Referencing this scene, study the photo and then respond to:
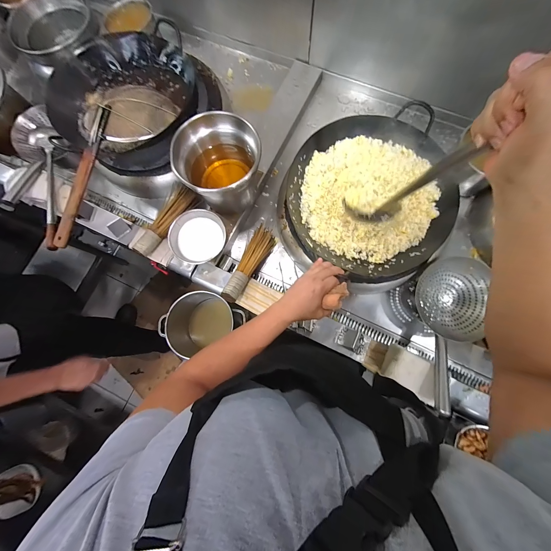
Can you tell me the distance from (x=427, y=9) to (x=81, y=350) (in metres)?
1.712

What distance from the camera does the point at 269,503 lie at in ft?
0.527

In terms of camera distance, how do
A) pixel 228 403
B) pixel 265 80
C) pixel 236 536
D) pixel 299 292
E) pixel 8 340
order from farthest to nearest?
1. pixel 265 80
2. pixel 8 340
3. pixel 299 292
4. pixel 228 403
5. pixel 236 536

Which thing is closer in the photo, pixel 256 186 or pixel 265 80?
pixel 256 186

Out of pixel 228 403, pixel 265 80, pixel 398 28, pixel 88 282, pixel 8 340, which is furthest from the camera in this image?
pixel 88 282

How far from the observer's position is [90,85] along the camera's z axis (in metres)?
0.756

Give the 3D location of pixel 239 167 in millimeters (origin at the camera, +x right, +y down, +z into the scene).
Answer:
(-119, -359, 778)

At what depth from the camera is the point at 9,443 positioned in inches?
40.23

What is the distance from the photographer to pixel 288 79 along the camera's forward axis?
887 millimetres

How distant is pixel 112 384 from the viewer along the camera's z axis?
4.669ft

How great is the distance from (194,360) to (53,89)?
92.6cm

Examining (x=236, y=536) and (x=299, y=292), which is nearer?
(x=236, y=536)

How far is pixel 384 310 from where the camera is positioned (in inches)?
29.85

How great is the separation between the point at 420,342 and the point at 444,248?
0.964 feet

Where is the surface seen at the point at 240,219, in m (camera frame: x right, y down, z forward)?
(-0.119, -0.191, 0.799)

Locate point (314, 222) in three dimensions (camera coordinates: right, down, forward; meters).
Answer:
(0.108, -0.148, 0.657)

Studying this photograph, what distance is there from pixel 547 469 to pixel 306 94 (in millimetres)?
1088

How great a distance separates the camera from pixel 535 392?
0.234 m

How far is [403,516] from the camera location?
5.86 inches

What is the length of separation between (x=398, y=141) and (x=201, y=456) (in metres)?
0.814

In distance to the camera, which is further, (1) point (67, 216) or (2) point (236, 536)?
(1) point (67, 216)

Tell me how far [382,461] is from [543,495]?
0.405 feet

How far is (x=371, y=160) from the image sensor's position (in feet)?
2.230
